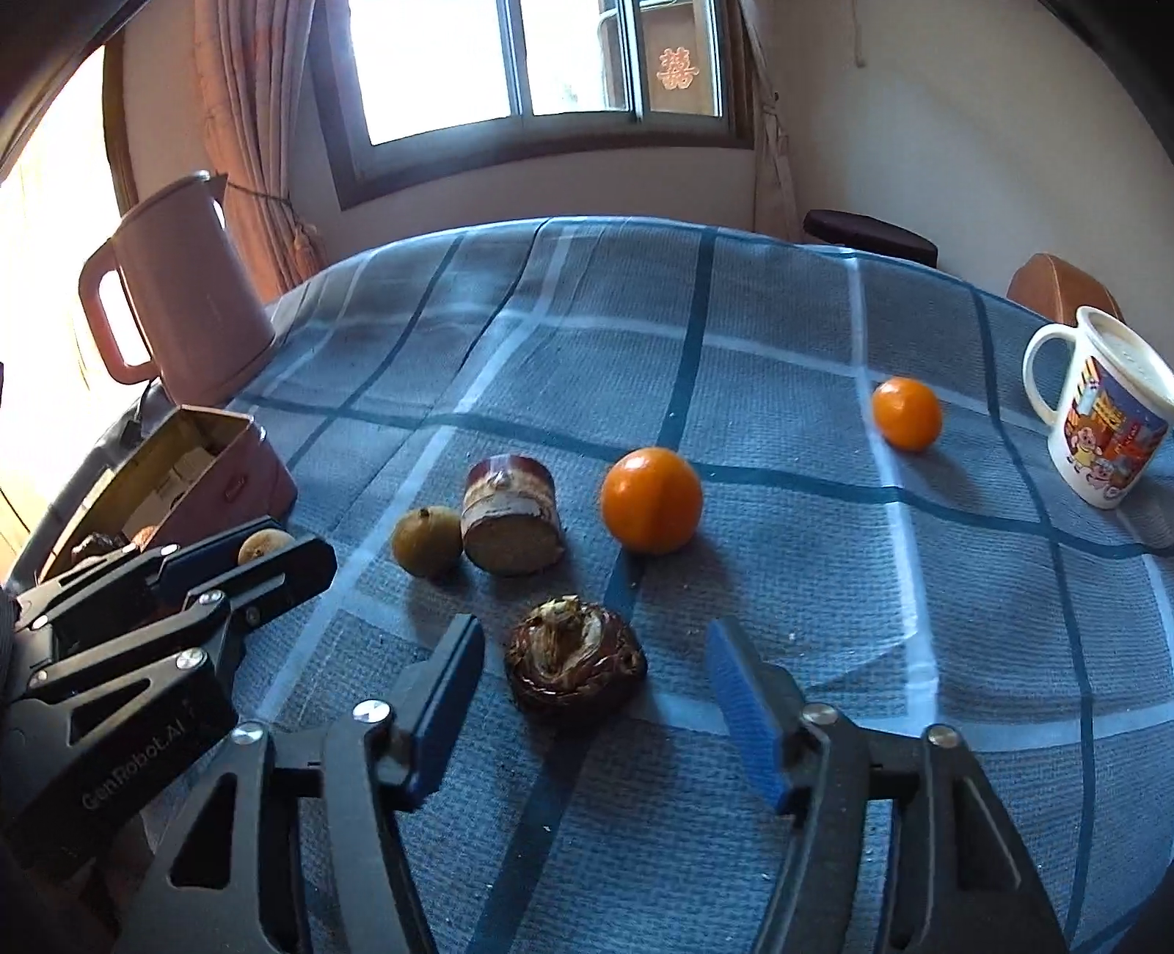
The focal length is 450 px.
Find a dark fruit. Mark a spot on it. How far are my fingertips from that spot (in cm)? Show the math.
Where the fingertips would meet: pixel (595, 629), depth ≈ 12.9 cm
Dark fruit: pixel (577, 660), depth ≈ 11.0 cm
Forward = object depth - fingertip depth = 11.0 - 12.9 = -1.9 cm
Right of the fingertips ≈ -0.5 cm
Down from the fingertips ≈ 0.3 cm
Distance = √(forward² + right² + down²) = √((-1.9)² + (-0.5)² + 0.3²) = 2.0 cm
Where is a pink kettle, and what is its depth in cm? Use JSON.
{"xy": [226, 339], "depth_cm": 29.7}
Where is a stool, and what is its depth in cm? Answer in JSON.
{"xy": [866, 233], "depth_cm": 126.9}
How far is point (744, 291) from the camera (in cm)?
25.0
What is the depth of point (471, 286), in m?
0.296
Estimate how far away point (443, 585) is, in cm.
15.4
